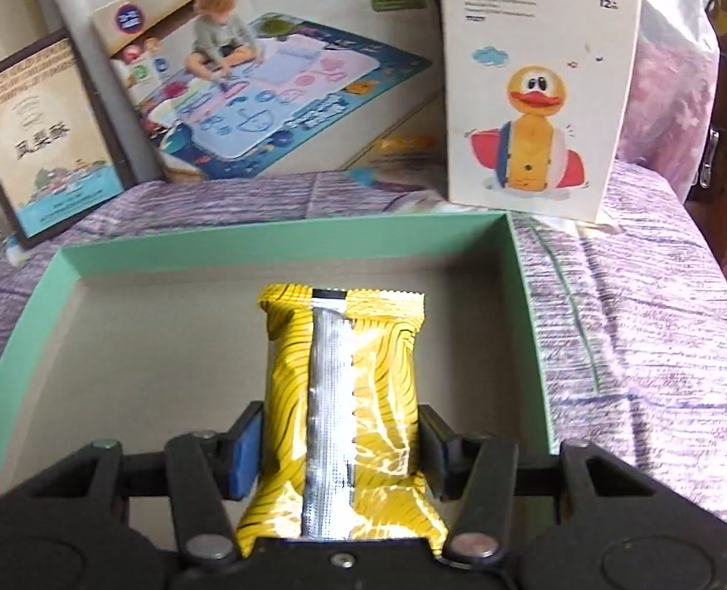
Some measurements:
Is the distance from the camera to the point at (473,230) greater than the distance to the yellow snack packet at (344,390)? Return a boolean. True
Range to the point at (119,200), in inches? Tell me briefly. The z-distance from the camera to the point at (119,200) is 17.9 inches.
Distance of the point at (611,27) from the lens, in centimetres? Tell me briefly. Relative to the camera, the point at (611,27) sits at a depth of 22.8 centimetres.
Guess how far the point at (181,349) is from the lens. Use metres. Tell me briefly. From the viewpoint of this photo, the point at (181,349) is 0.317 metres away.
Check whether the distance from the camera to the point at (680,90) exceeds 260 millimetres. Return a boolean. True
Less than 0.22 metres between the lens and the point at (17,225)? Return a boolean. False
